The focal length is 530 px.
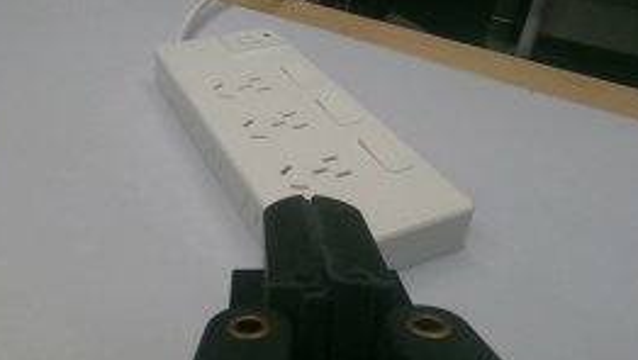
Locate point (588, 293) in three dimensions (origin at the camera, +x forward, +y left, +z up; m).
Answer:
(0.231, -0.110, -0.047)

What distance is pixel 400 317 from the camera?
0.239ft

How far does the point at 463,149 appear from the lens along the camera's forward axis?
313mm

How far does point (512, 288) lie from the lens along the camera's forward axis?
0.229 meters

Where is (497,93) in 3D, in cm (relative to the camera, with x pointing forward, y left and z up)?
(37.4, -11.7, 5.7)

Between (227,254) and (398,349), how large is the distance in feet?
0.557

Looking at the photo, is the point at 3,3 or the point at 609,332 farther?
the point at 3,3

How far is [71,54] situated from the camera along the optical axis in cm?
37.5

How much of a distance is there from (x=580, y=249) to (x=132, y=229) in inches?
8.02

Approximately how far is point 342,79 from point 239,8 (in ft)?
0.499

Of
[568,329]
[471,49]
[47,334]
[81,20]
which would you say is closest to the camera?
[47,334]

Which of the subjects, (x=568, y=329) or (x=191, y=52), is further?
(x=191, y=52)

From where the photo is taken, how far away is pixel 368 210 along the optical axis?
0.736 feet

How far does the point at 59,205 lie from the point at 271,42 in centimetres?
17.4

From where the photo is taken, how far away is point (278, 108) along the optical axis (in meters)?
0.285

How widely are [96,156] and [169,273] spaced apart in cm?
10.0

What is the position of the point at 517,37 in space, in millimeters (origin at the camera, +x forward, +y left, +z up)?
(1818, -628, 455)

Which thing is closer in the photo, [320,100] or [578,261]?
[578,261]

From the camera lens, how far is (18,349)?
177 millimetres

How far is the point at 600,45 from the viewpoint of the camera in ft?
5.177

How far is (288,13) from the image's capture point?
20.18 inches

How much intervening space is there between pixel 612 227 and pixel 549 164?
0.052 m

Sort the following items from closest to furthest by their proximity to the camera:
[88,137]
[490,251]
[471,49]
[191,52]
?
1. [490,251]
2. [88,137]
3. [191,52]
4. [471,49]
